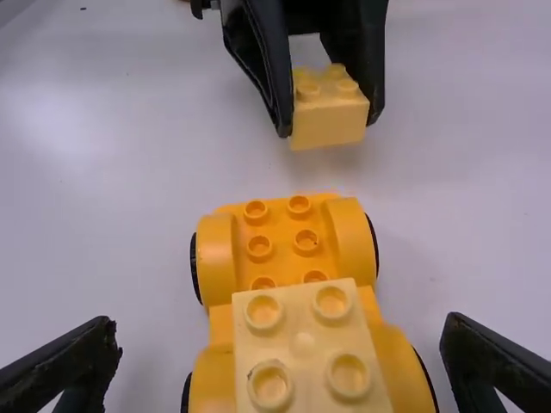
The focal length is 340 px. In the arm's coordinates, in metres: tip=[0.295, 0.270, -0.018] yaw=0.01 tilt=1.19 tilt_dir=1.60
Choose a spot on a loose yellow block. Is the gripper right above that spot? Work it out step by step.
Loose yellow block: pixel (328, 125)
Where the gripper would land: (279, 334)
Gap right in the picture ≈ 0.021 m
Gap up in the picture ≈ 0.081 m
Picture right, in the arm's axes = (cos(yaw), sin(yaw)) = (cos(0.01), sin(0.01)) = (1.000, 0.010)
Picture up, in the arm's axes = (-sin(yaw), cos(yaw)) = (-0.010, 1.000)
Move = gap right × picture right + gap up × picture up = 0.021 × (1.000, 0.010) + 0.081 × (-0.010, 1.000) = (0.020, 0.081) m
New position = tip + move = (0.295, 0.270) + (0.020, 0.081) = (0.315, 0.351) m
Length of the move = √(0.020² + 0.081²) = 0.083 m
Lined up (within 0.02 m)? 0.083 ≥ 0.02, so no
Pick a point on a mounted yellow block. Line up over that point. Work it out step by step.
Mounted yellow block: pixel (300, 341)
Where the gripper would land: (279, 334)
Gap right in the picture ≈ 0.006 m
Gap up in the picture ≈ -0.008 m
Picture right, in the arm's axes = (cos(yaw), sin(yaw)) = (cos(0.01), sin(0.01)) = (1.000, 0.010)
Picture up, in the arm's axes = (-sin(yaw), cos(yaw)) = (-0.010, 1.000)
Move = gap right × picture right + gap up × picture up = 0.006 × (1.000, 0.010) + (-0.008) × (-0.010, 1.000) = (0.006, -0.008) m
New position = tip + move = (0.295, 0.270) + (0.006, -0.008) = (0.301, 0.262) m
Length of the move = √(0.006² + (-0.008)²) = 0.010 m
Lined up to begin with (within 0.02 m)? 0.010 < 0.02, so yes
